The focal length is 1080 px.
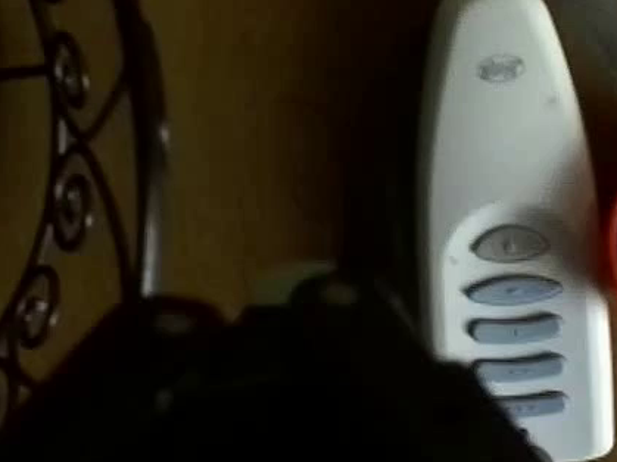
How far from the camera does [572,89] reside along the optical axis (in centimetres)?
27.2

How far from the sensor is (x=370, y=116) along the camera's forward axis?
0.297 metres

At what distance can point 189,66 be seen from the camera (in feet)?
0.970

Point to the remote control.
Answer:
(504, 149)

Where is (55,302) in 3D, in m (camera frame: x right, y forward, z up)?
(-0.069, 0.300, -0.019)

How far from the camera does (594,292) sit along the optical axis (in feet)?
0.956

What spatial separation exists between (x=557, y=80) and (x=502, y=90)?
14 millimetres

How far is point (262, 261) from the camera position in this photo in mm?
309

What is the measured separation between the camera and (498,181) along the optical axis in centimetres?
28.0

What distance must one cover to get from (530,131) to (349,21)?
58mm

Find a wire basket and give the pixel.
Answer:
(146, 141)

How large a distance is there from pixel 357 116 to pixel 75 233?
0.084 m

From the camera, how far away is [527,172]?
10.98 inches

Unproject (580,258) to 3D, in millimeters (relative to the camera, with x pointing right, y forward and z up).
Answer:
(73, 288, -7)

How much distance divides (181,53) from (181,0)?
1.5cm

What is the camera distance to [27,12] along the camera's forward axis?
0.952 feet
